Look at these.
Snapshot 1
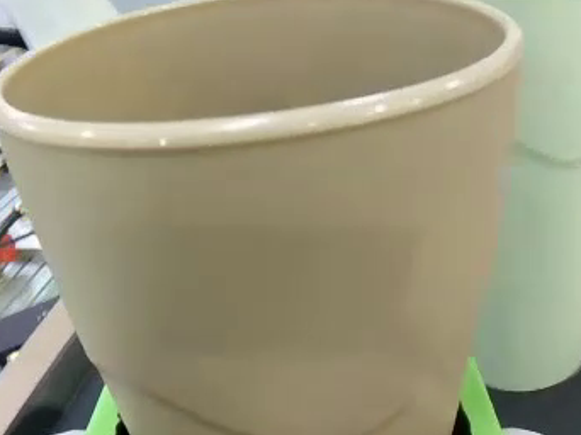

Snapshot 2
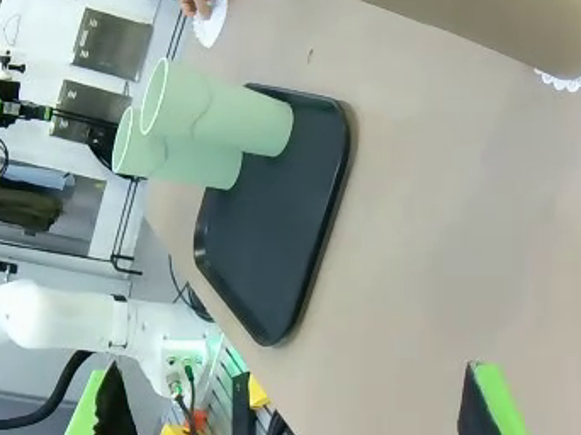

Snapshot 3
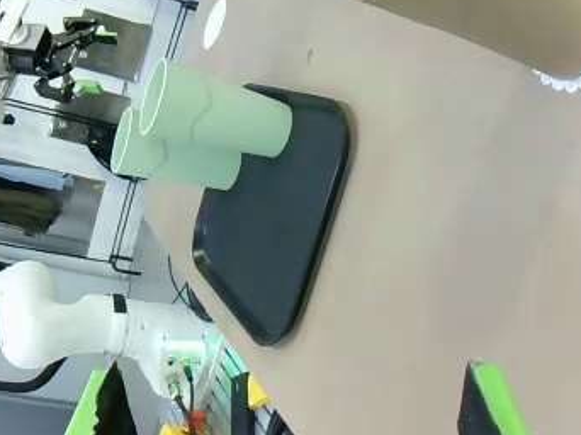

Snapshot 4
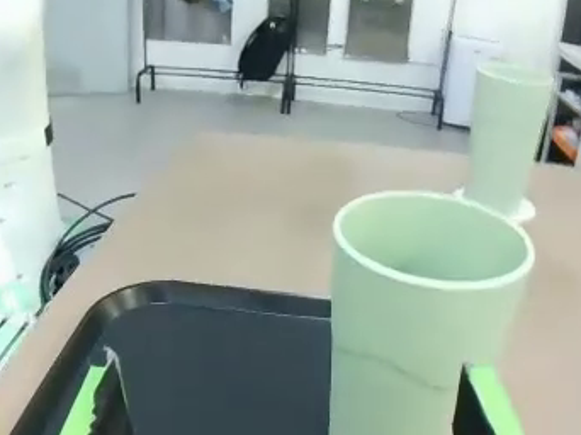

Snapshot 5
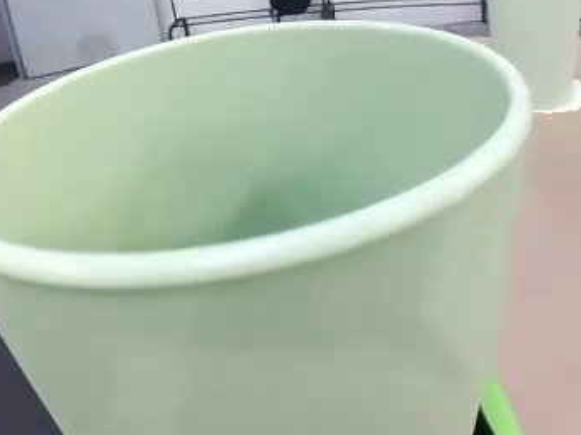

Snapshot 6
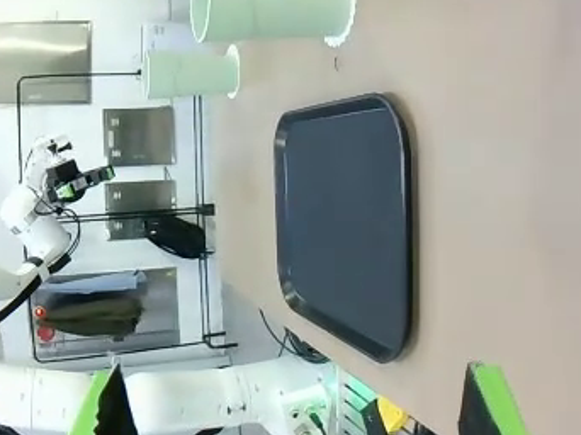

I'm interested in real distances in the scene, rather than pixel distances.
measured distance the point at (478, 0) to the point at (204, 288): 4.258 m
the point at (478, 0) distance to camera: 0.436 m
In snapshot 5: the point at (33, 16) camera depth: 3.864 m
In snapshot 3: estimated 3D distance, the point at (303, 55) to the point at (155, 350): 0.644 m
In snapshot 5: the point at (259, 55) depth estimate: 0.117 m
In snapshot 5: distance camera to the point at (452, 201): 0.057 m
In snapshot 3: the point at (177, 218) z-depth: 1.008 m
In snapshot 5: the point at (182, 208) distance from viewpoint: 0.124 m
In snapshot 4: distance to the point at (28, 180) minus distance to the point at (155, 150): -2.482 m
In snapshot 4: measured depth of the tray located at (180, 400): 0.376 m
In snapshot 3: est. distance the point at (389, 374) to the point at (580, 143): 0.227 m
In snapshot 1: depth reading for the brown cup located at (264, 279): 0.068 m
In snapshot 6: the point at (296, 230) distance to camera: 0.814 m
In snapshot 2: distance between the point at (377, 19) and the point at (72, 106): 3.954 m
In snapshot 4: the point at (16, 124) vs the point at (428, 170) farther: the point at (428, 170)
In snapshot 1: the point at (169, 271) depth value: 0.068 m
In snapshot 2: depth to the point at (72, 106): 4.132 m
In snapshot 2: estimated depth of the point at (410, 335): 0.452 m
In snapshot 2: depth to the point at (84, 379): 4.469 m
